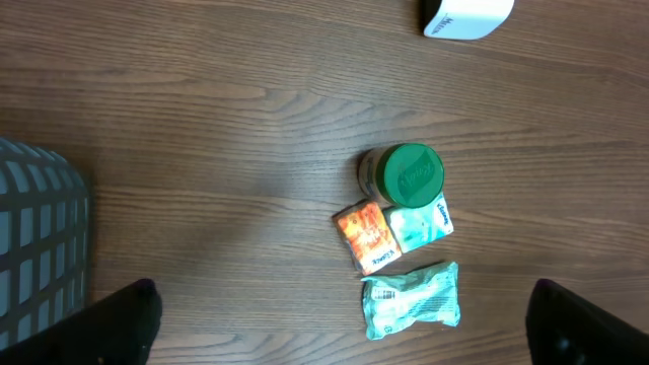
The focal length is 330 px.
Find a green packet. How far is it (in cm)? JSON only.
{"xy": [413, 297], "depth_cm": 39.2}
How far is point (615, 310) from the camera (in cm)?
49.6
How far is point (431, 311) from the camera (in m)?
0.396
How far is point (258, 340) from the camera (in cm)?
38.7
